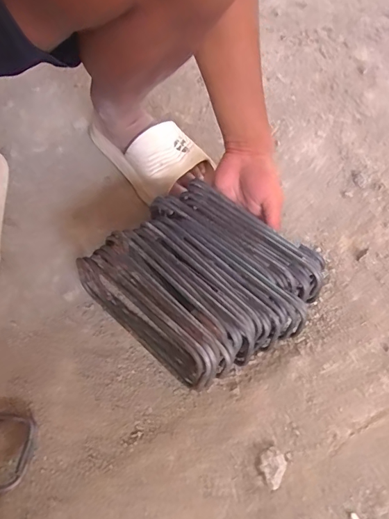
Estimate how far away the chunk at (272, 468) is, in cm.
43.3
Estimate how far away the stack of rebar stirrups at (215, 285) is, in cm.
50.6
